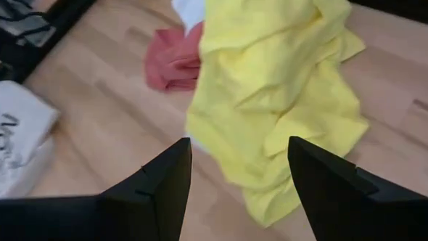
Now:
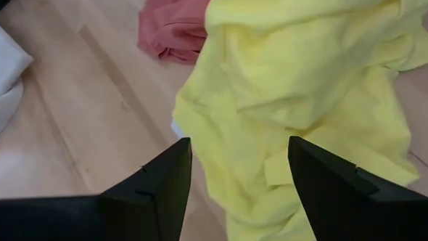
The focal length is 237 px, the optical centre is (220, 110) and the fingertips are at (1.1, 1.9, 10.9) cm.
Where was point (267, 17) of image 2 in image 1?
[241, 40]
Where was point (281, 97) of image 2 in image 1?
[262, 87]
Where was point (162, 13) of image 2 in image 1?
[162, 56]
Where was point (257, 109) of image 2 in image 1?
[248, 101]
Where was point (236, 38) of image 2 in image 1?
[224, 57]
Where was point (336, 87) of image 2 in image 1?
[299, 77]
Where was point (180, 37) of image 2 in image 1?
[180, 70]
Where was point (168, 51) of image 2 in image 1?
[173, 83]
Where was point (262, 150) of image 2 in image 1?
[259, 133]
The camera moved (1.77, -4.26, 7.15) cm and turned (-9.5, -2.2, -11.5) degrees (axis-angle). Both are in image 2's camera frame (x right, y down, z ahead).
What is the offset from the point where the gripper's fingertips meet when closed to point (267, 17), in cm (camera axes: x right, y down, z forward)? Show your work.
Match in image 1: (241, 40)
Lens distortion: small
Without the rotation = (241, 40) rotated by (9.5, 2.2, 11.5) degrees = (270, 2)
Disparity in y = 2 - 17 = -15 px
Pixels from centre = 2 - 110 = -108 px
Depth = (focal length * move down - pixels from centre * move ahead) / disparity = (237 * (-4.26) - (-108) * 7.15) / (-15) = (-1009.62 - (-772.2)) / (-15) = -237.42 / (-15) = 15.8 cm
Right of the camera = (x - centre x) * depth / focal length = (267 - 220) * 15.8 / 237 = 3.1 cm
Down from the camera = (y - centre y) * depth / focal length = (17 - 110) * 15.8 / 237 = -6.2 cm
Offset = (right, down, depth) - fingertips = (3.1, -6.2, 15.8) - (1.1, 1.9, 10.9) = (2.0, -8.1, 4.9) cm
Is that point where the fingertips would close? no
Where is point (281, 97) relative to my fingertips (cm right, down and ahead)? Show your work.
Match in image 1: (262, 87)
Lens distortion: small
Without the rotation = (262, 87) rotated by (9.5, 2.2, 11.5) degrees = (281, 56)
Disparity in y = 56 - 97 = -41 px
Pixels from centre = 56 - 110 = -54 px
Depth = (focal length * move down - pixels from centre * move ahead) / disparity = (237 * (-4.26) - (-54) * 7.15) / (-41) = (-1009.62 - (-386.1)) / (-41) = -623.52 / (-41) = 15.2 cm
Right of the camera = (x - centre x) * depth / focal length = (281 - 220) * 15.2 / 237 = 3.9 cm
Down from the camera = (y - centre y) * depth / focal length = (97 - 110) * 15.2 / 237 = -0.8 cm
Offset = (right, down, depth) - fingertips = (3.9, -0.8, 15.2) - (1.1, 1.9, 10.9) = (2.8, -2.7, 4.3) cm
Is that point where the fingertips would close? no
